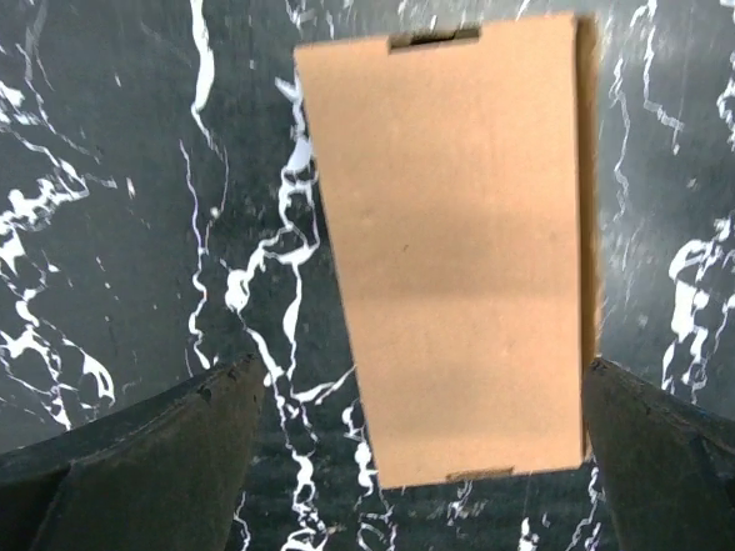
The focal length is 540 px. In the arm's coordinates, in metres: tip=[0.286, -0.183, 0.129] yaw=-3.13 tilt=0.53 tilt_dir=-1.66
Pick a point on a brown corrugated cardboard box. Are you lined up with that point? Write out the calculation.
Brown corrugated cardboard box: at (451, 115)
Where the gripper would land: (413, 297)
Offset right in the picture ≈ 0.014 m
Offset up in the picture ≈ 0.066 m
Picture right, in the arm's axes = (cos(yaw), sin(yaw)) = (cos(-3.13), sin(-3.13)) = (-1.000, -0.012)
Picture up, in the arm's axes = (-sin(yaw), cos(yaw)) = (0.012, -1.000)
Move = offset right * picture right + offset up * picture up = 0.014 * (-1.000, -0.012) + 0.066 * (0.012, -1.000) = (-0.013, -0.066) m
Target = tip + move = (0.286, -0.183) + (-0.013, -0.066) = (0.273, -0.249) m
Length of the move = sqrt((-0.013)^2 + (-0.066)^2) = 0.067 m
Lined up (within 0.02 m)? 0.067 >= 0.02, so no
